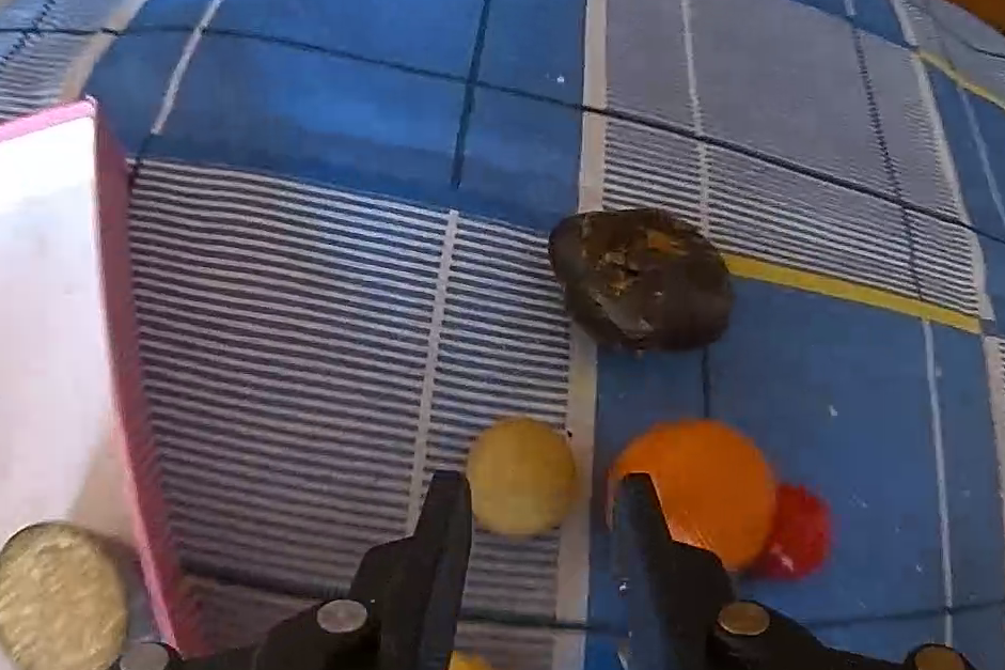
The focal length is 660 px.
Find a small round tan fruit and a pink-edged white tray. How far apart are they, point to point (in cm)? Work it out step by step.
Small round tan fruit: at (521, 472), depth ≈ 14.2 cm
Pink-edged white tray: at (5, 309), depth ≈ 13.5 cm
Gap across the image ≈ 14.6 cm
Depth gap = 14.2 - 13.5 = 0.7 cm
Distance = sqrt(gap across the image^2 + depth gap^2) = sqrt(14.6^2 + 0.7^2) = 14.6 cm
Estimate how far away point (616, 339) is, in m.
0.162
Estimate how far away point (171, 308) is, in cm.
15.2
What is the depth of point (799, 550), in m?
0.152
